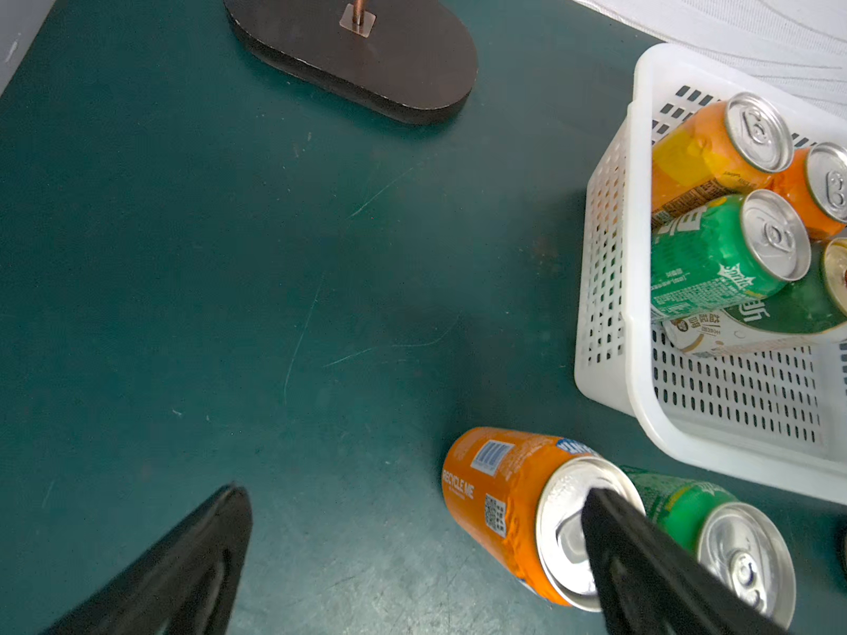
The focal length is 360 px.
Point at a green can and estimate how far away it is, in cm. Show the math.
Location: (731, 252)
Endpoints: (712, 201), (736, 304)
Size in pixels = sqrt((736 - 712)**2 + (304 - 201)**2) = 106 px
True size ~ 6.2 cm
Distance from the camera = focal length * true size / size in pixels = 360 * 6.2 / 106 = 21.1 cm
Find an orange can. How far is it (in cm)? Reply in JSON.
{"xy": [519, 479], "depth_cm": 15.8}
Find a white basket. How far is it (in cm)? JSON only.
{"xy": [812, 422], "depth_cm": 32.7}
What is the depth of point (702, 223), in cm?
22.0
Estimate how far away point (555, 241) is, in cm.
31.4
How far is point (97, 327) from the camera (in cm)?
22.1
